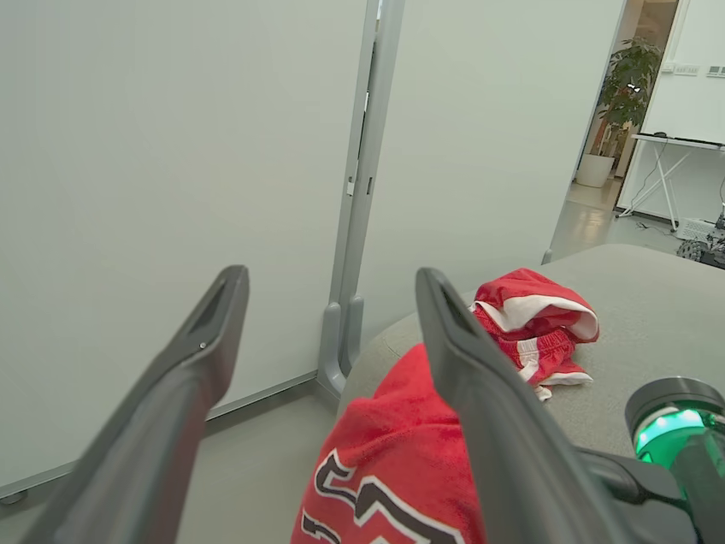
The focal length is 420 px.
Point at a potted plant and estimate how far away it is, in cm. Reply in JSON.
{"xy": [637, 60], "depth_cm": 352.2}
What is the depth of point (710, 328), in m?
0.623
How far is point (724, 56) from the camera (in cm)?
284.6
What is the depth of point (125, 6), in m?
0.462
